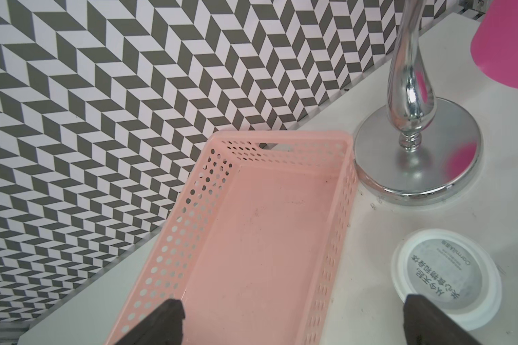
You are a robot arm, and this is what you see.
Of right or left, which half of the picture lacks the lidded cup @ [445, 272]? left
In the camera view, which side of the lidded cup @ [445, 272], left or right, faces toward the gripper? left
